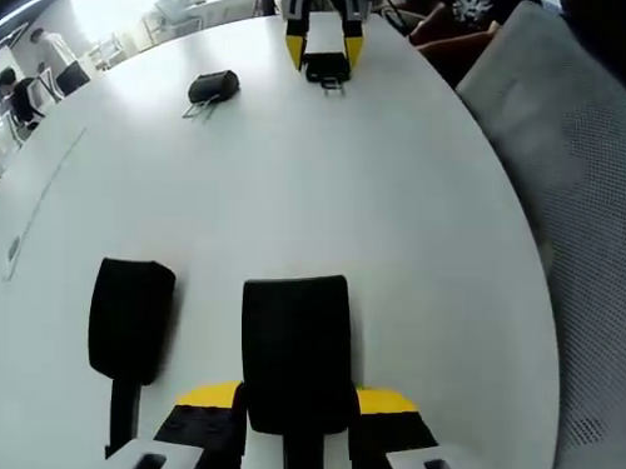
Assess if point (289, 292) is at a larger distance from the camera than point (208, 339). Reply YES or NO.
NO
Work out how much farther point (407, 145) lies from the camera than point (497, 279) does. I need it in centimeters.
roughly 6.3 centimeters
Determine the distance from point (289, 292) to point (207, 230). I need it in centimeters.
roughly 10.3 centimeters
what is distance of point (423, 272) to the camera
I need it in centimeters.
roughly 16.0 centimeters
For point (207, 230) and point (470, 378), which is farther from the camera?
point (207, 230)
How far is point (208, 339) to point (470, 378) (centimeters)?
roughly 16.5 centimeters
